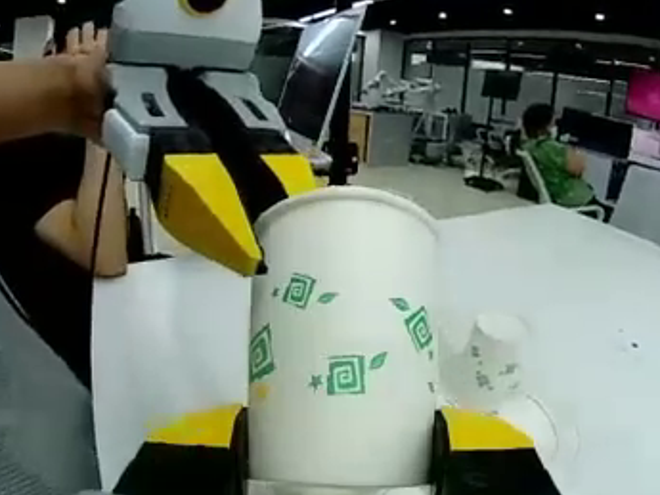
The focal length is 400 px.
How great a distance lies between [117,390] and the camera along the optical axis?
12.82 inches

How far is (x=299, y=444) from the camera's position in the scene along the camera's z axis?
0.09m

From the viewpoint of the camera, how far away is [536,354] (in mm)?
425

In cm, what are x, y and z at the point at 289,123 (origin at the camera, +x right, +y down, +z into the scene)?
(-7.7, -23.5, 73.6)

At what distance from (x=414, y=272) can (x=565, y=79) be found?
5715 millimetres

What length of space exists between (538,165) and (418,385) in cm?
218.9

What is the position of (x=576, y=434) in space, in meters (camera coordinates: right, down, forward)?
(0.230, 0.183, 0.299)

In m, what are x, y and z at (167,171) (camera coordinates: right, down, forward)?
(-0.056, -0.026, 0.129)

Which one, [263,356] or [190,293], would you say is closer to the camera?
[263,356]

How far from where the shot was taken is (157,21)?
15.7 centimetres

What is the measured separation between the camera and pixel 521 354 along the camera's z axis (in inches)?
12.63

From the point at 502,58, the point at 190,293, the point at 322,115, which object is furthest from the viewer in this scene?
the point at 502,58

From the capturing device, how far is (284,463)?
0.09m

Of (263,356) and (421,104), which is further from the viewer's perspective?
(421,104)

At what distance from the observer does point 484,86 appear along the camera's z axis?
401.9 cm

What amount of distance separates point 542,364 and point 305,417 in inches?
16.28

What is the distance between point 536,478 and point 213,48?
21.7 cm

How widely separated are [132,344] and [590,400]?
0.49m

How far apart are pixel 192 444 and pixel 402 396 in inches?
2.08

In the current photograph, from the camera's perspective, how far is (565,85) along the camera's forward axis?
14.367 ft

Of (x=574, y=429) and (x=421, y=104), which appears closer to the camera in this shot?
(x=574, y=429)

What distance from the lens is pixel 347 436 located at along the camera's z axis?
0.09 meters

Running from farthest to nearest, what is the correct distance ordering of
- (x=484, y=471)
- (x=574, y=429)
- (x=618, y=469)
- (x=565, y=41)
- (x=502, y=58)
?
(x=502, y=58), (x=565, y=41), (x=574, y=429), (x=618, y=469), (x=484, y=471)
